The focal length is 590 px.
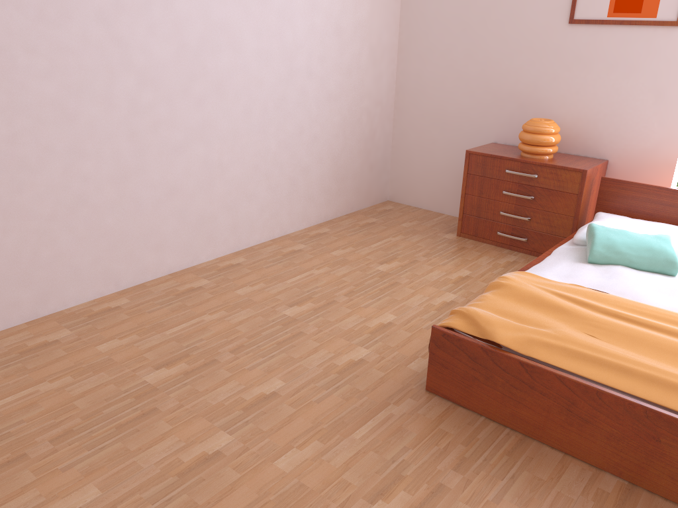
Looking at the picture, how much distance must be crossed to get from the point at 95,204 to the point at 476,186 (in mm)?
2421

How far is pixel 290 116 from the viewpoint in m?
3.86

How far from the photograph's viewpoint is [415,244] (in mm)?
4024

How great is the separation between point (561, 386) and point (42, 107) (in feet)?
8.04

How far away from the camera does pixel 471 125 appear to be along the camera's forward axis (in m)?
4.36

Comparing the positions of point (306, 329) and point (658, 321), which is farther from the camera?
point (306, 329)

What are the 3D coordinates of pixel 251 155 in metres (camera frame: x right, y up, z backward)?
(-0.55, 0.62, -3.69)

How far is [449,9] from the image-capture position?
4235 millimetres

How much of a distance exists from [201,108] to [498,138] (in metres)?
2.15

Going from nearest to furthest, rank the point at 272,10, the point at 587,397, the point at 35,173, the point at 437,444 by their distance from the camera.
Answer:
the point at 587,397 < the point at 437,444 < the point at 35,173 < the point at 272,10

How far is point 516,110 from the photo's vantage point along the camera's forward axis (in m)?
4.12

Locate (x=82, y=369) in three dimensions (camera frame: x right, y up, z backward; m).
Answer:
(-1.08, -0.48, -2.46)

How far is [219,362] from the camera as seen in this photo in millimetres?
2546

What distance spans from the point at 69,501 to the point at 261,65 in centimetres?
262

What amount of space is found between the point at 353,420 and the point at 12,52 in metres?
2.08

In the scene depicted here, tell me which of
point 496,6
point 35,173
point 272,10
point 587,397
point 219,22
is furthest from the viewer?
point 496,6

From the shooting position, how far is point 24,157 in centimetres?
263

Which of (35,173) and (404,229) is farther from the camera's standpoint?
(404,229)

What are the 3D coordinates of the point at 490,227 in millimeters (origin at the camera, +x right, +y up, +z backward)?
(1042, 184, -4027)

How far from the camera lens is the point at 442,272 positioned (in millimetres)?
3576

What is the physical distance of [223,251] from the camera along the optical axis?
3706mm

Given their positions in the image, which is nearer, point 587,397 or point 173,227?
point 587,397

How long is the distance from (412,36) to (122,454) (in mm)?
3654
